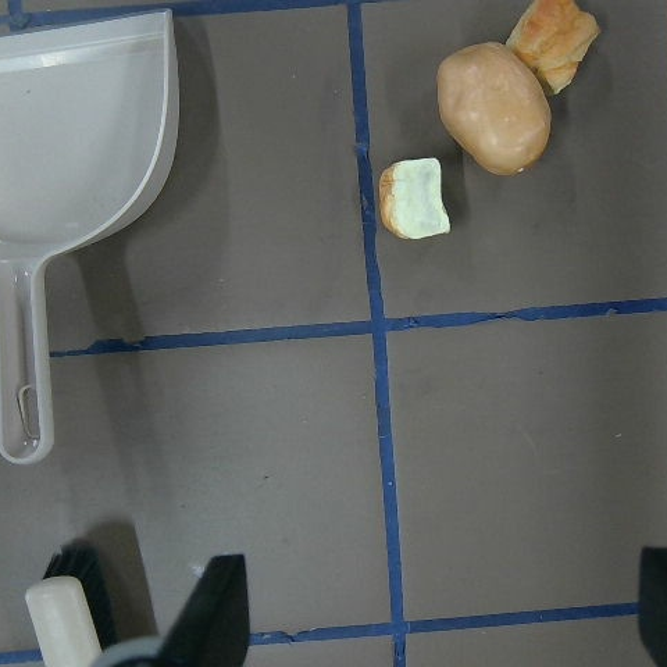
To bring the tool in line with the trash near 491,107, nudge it right.
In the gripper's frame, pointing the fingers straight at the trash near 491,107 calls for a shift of 5.2 cm right and 17.3 cm up.
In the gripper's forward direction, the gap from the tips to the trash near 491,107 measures 27.6 cm.
